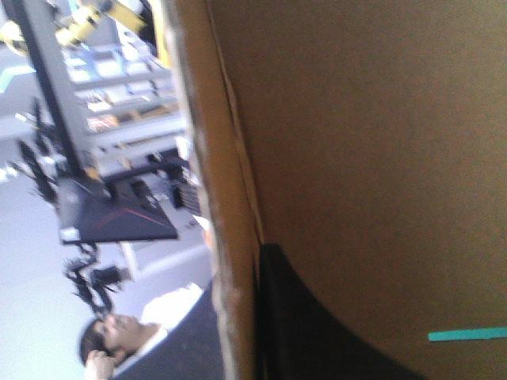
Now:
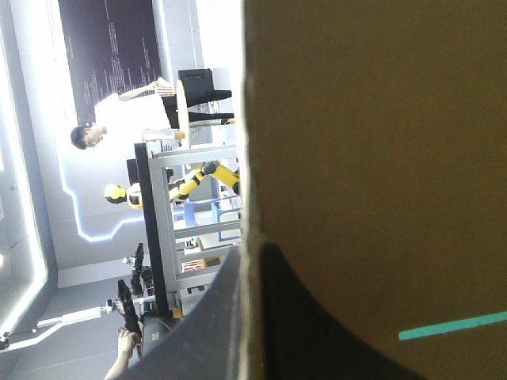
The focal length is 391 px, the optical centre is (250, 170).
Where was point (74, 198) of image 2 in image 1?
out of view
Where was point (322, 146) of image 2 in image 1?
out of view
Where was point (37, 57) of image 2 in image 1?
out of view
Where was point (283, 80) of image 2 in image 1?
out of view
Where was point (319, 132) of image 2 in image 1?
out of view
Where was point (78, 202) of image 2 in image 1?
out of view
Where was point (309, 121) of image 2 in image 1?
out of view
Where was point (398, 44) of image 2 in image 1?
out of view
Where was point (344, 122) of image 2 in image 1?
out of view
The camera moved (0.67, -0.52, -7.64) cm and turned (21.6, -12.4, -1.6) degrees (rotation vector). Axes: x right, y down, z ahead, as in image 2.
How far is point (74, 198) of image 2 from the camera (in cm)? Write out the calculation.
Same point in image 1: out of view, so can't triangulate
Depth ≈ 430.7 cm
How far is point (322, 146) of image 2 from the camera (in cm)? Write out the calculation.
Same point in image 1: out of view, so can't triangulate
Depth ≈ 14.5 cm
